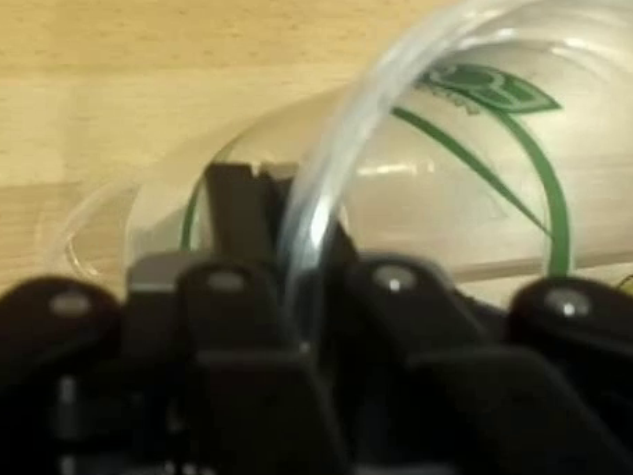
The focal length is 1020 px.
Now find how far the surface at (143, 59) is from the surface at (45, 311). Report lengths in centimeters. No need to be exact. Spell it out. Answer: Twenty-eight centimetres.
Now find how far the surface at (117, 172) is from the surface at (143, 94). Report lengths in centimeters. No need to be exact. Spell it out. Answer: Three centimetres.
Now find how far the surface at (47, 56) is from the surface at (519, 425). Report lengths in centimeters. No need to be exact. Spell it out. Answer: Thirty-one centimetres.
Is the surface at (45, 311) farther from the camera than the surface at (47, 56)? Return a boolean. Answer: False
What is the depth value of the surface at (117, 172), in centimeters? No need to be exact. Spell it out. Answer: Forty centimetres.
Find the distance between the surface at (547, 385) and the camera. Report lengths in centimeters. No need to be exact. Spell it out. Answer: Eleven centimetres.
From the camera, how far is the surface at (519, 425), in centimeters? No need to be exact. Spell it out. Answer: Ten centimetres.
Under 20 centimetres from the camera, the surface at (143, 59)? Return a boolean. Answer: False
